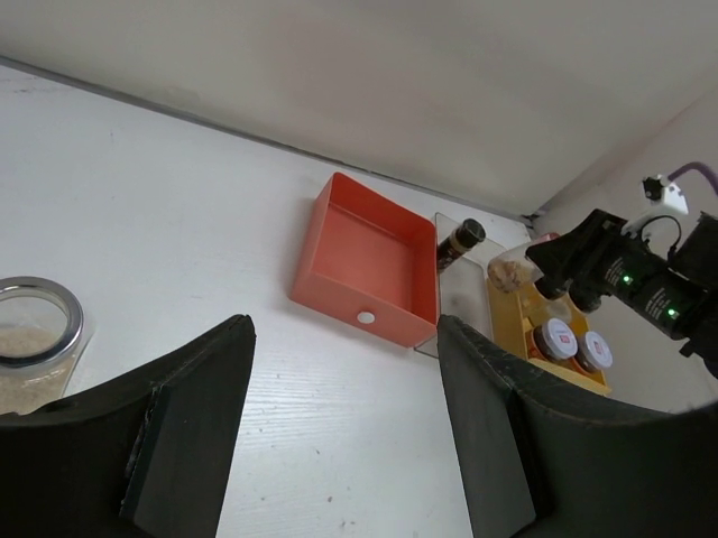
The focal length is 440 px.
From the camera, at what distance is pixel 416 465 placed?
517 millimetres

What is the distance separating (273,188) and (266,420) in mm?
323

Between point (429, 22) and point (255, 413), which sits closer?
point (255, 413)

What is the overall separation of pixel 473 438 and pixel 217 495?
0.07 meters

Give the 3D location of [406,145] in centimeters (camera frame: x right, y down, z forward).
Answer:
(7.7, -22.4, 75.4)

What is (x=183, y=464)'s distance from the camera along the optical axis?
9.1 cm

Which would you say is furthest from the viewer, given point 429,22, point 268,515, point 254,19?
point 429,22

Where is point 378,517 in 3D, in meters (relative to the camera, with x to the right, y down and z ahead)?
(0.017, 0.255, 0.460)

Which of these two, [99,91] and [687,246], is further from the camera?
[99,91]

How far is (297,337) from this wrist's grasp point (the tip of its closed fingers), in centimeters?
38.1

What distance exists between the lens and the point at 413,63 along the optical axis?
24.28 inches

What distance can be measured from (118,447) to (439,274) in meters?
0.67

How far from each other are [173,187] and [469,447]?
52.0cm

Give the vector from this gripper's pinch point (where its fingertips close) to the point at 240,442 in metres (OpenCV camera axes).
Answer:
(-0.112, 0.146, 0.276)

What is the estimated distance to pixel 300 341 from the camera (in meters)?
0.52

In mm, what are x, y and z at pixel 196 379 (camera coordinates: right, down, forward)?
(-37, 23, 98)

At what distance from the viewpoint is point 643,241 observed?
481 mm

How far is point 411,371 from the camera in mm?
586

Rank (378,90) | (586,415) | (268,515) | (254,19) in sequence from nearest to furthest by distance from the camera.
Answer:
(586,415) → (268,515) → (254,19) → (378,90)

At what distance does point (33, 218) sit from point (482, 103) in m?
0.63

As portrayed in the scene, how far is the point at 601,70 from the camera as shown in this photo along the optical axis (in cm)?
68.9

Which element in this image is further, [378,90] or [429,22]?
[378,90]

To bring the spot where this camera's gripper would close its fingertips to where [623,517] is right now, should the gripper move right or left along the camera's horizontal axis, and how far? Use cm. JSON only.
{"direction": "right", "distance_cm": 3.6}

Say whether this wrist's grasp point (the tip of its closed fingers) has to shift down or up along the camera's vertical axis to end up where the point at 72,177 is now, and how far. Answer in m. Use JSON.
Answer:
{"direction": "up", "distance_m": 0.122}

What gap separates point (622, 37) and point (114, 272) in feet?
2.47

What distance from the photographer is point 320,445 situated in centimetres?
46.6

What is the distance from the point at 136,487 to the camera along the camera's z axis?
0.07 m
